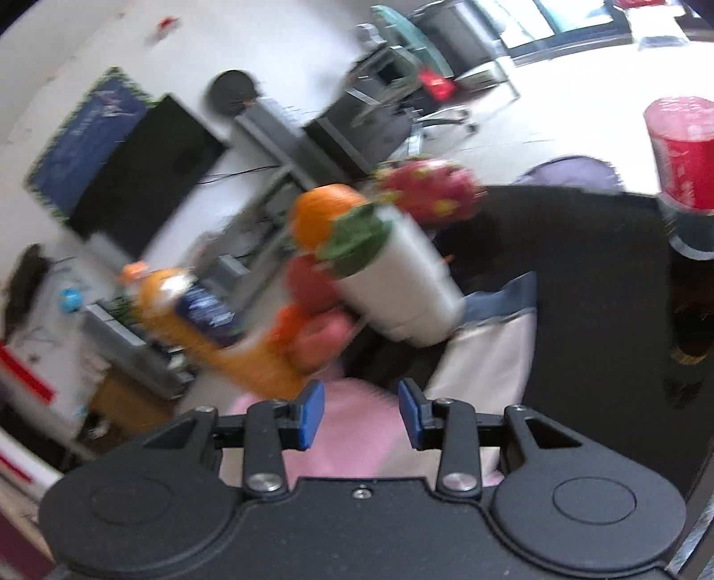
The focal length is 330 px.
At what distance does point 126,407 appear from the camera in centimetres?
183.1

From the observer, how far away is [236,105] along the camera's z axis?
1881 mm

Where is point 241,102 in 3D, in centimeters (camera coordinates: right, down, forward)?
(-85.2, -143.1, 187.6)

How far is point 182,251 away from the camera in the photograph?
204.7cm

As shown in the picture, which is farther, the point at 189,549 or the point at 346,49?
the point at 346,49

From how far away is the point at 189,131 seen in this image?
6.048 feet

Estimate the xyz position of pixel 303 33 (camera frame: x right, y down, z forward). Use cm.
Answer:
(-47.2, -213.4, 188.9)

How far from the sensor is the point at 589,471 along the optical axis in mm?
51

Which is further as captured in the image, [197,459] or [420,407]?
[420,407]

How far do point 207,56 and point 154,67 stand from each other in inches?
16.22

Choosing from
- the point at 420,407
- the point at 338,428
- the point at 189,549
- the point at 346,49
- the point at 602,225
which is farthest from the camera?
the point at 346,49

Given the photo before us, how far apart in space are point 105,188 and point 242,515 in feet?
8.50

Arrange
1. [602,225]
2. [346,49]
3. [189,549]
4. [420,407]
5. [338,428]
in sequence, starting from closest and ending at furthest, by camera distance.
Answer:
[189,549] → [420,407] → [602,225] → [338,428] → [346,49]

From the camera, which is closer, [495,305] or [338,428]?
[495,305]

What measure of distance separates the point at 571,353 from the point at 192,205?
2.35 m

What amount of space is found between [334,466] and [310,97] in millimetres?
2483

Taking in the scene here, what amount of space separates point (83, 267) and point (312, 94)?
2.11 metres

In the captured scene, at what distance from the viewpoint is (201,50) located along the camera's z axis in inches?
64.66

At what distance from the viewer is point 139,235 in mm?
1900

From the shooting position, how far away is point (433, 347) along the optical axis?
317mm

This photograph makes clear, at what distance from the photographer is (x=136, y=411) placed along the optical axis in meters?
1.88

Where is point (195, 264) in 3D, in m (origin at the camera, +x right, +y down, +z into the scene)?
(-1.091, -0.283, 1.946)

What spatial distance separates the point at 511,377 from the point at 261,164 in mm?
2305
